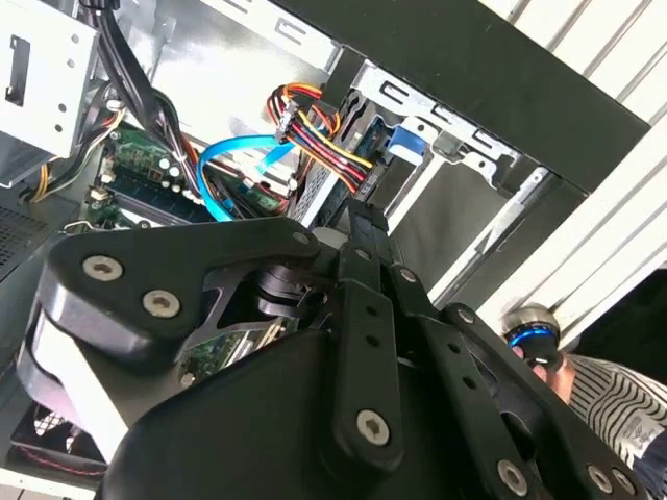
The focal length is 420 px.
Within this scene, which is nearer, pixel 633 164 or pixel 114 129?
pixel 114 129

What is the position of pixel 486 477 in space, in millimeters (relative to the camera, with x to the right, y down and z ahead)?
(24, 36, 64)

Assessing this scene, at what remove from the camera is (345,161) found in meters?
0.198

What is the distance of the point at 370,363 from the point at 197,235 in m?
0.047

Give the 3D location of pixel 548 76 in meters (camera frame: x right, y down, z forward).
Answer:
(0.085, -0.067, 0.161)

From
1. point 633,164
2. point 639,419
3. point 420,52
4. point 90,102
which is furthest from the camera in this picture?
point 639,419

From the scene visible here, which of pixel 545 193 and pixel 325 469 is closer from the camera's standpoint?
pixel 325 469

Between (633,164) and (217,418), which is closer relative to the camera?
(217,418)

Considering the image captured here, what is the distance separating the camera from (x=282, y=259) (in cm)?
10.6

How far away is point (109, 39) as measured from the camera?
191 millimetres

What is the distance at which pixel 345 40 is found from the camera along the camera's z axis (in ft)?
0.502

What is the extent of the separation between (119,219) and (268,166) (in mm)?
171

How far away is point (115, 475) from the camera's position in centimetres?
5.0

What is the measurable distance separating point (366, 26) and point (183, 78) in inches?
8.72

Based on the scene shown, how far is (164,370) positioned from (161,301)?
0.46 inches

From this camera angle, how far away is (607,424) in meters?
0.607

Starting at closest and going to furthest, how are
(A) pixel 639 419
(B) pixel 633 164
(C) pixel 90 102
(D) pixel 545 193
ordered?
(D) pixel 545 193
(C) pixel 90 102
(B) pixel 633 164
(A) pixel 639 419

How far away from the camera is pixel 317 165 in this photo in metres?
0.266

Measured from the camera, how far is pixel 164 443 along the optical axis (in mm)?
54

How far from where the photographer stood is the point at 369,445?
0.197 feet

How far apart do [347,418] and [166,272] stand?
1.68 inches

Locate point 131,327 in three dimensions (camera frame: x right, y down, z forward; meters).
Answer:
(-0.031, 0.013, 0.065)

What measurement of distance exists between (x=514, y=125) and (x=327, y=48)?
8.3 centimetres
